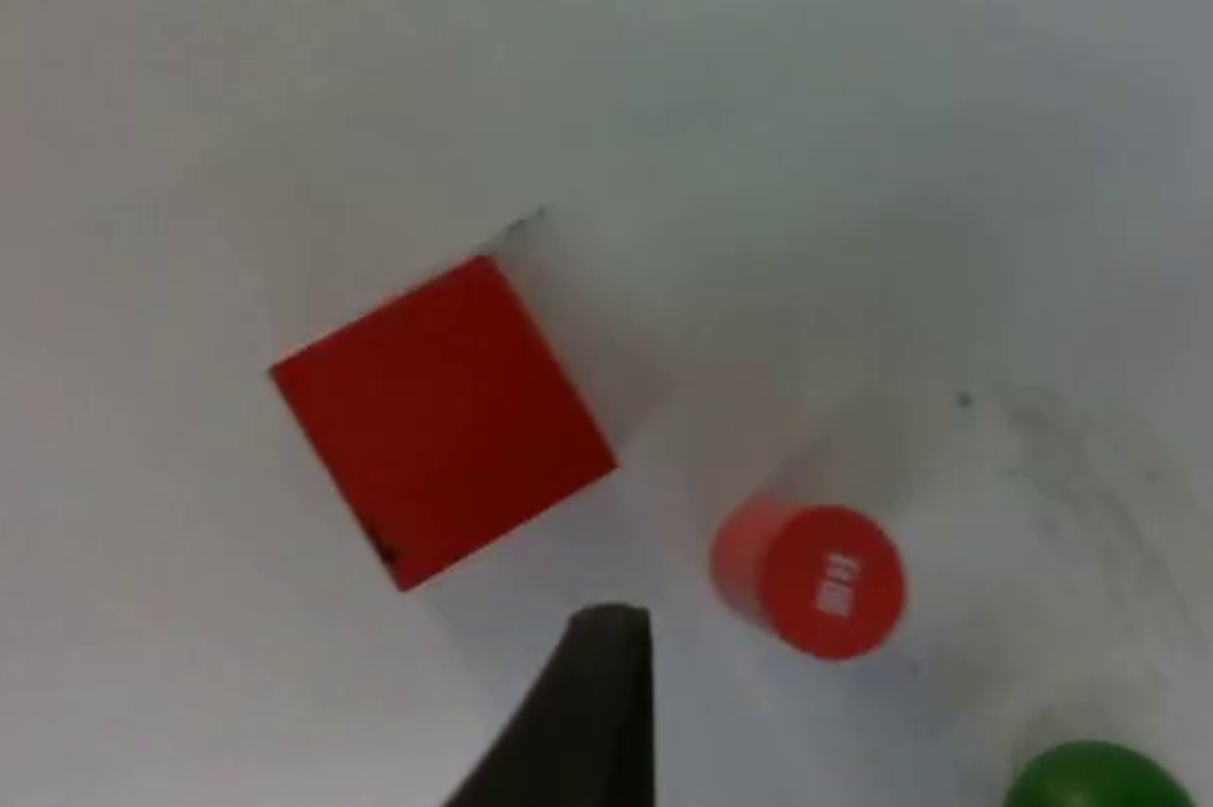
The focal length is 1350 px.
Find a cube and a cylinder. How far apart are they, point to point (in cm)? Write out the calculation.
Cube: pixel (440, 420), depth: about 25.7 cm
Cylinder: pixel (808, 579), depth: about 25.5 cm
Gap across the image: about 7.6 cm
Depth gap = 25.7 - 25.5 = 0.2 cm
Straight-line distance = sqrt(gap across the image^2 + depth gap^2) = sqrt(7.6^2 + 0.2^2) = 7.6 cm
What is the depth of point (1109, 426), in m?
0.334
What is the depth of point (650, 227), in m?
0.321
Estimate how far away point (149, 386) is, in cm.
29.6
